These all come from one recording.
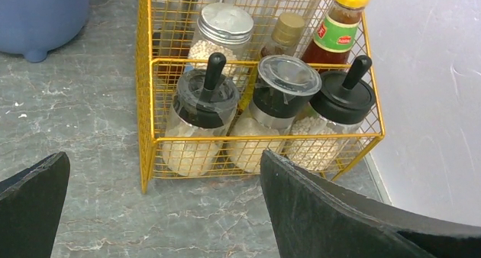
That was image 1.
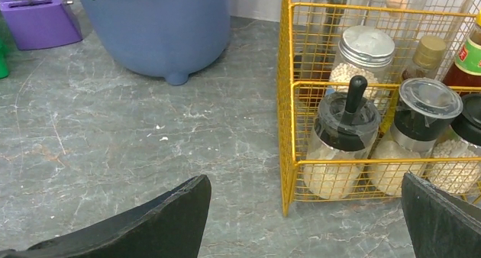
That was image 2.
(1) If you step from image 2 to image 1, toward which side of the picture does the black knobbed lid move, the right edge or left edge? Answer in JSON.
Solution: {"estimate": "left edge"}
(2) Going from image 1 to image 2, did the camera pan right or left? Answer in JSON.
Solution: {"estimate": "left"}
